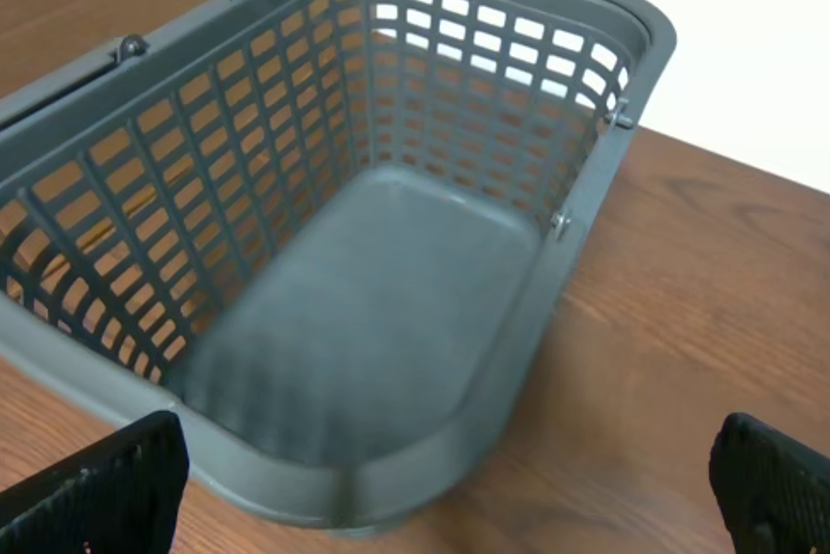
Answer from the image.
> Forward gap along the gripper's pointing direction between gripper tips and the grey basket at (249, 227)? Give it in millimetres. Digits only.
384
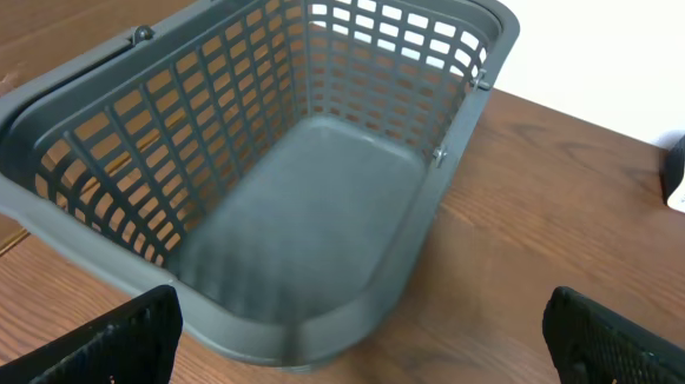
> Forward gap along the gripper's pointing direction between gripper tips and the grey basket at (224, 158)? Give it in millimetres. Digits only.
385
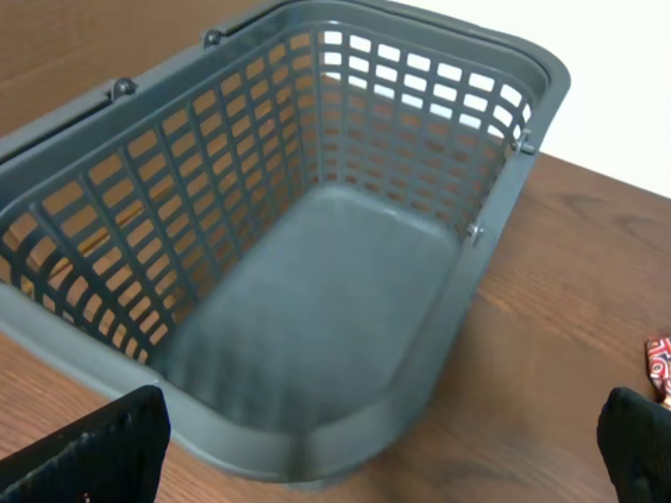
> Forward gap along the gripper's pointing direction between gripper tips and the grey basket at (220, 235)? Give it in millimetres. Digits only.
381
